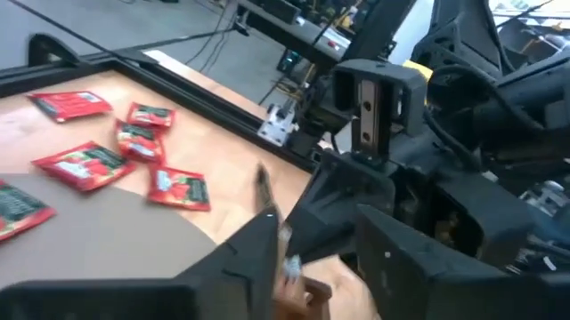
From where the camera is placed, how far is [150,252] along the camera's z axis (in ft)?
0.906

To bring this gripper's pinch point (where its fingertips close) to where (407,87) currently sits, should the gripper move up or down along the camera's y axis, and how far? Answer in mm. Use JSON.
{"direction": "up", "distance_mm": 54}

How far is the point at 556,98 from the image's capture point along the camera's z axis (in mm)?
161

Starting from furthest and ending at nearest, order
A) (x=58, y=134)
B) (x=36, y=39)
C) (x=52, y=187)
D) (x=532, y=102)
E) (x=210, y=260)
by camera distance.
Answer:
(x=36, y=39) > (x=58, y=134) > (x=52, y=187) > (x=532, y=102) > (x=210, y=260)

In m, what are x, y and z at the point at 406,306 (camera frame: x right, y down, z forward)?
(0.028, 0.034, 0.068)

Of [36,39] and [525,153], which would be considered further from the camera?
[36,39]

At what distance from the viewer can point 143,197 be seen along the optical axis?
0.323 metres

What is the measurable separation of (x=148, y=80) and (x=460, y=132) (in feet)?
1.620

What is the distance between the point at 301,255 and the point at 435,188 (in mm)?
93

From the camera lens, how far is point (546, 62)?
177 millimetres

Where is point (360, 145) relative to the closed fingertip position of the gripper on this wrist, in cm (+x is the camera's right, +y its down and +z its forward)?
(3.6, -3.0, 7.4)

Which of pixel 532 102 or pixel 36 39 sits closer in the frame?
pixel 532 102

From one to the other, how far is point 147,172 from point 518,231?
35.9 centimetres

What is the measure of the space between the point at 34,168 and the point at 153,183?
0.366ft

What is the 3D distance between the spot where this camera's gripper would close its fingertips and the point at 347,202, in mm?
71

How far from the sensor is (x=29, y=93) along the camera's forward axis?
0.365 metres

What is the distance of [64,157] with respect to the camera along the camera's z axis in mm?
308

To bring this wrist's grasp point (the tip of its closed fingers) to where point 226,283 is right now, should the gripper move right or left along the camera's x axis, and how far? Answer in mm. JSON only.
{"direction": "left", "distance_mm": 21}

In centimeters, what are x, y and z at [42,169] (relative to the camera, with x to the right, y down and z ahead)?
(-25.0, 0.7, 29.1)

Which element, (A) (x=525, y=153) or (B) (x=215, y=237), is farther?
(B) (x=215, y=237)

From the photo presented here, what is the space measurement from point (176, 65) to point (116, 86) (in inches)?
7.45

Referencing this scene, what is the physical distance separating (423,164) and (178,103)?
0.450m

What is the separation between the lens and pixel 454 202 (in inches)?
6.64

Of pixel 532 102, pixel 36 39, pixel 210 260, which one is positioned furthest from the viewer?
pixel 36 39

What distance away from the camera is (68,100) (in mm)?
381

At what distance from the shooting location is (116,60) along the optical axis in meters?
0.499

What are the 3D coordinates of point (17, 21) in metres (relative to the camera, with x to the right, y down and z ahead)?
(-1.993, -1.044, 2.117)
